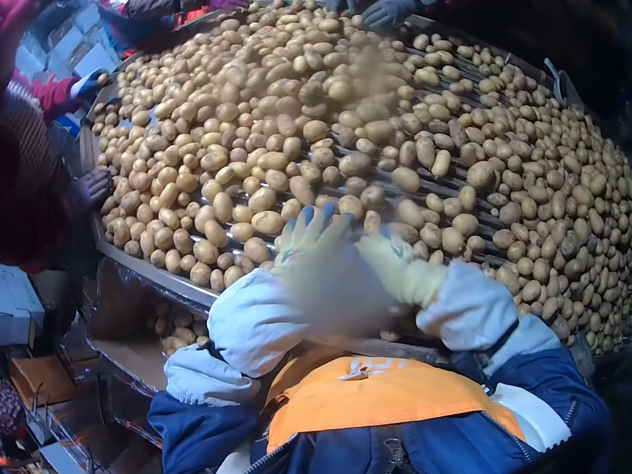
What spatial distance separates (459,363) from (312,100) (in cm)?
55.7

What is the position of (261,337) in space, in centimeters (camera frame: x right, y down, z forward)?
(-6.4, 12.0, 28.7)

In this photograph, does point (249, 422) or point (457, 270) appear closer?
point (249, 422)

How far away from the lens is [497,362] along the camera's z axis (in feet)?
0.818

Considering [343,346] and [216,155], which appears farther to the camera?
[216,155]

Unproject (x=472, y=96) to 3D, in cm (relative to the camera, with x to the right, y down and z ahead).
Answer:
(45.8, -40.6, 57.2)

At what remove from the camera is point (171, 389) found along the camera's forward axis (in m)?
0.259

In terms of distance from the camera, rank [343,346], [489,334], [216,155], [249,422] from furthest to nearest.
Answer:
[216,155] → [343,346] → [489,334] → [249,422]

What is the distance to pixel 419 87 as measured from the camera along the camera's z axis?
55.8 centimetres

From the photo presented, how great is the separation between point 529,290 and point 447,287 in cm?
28.5

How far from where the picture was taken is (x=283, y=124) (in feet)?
1.659

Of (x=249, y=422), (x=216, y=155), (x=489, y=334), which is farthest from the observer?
(x=216, y=155)

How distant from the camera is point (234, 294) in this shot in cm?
32.9

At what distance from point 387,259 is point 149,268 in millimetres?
467

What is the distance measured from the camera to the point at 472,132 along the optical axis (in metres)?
0.514

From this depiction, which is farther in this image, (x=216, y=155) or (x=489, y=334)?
(x=216, y=155)

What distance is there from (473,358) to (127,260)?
67.5cm

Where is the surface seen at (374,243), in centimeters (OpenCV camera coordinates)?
(8.7, 1.0, 38.5)

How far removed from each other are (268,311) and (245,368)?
8.0 cm

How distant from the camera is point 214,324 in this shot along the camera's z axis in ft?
0.981

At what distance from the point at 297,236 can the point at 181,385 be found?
0.274 m

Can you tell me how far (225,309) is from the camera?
0.992 feet

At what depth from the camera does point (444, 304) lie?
289 millimetres
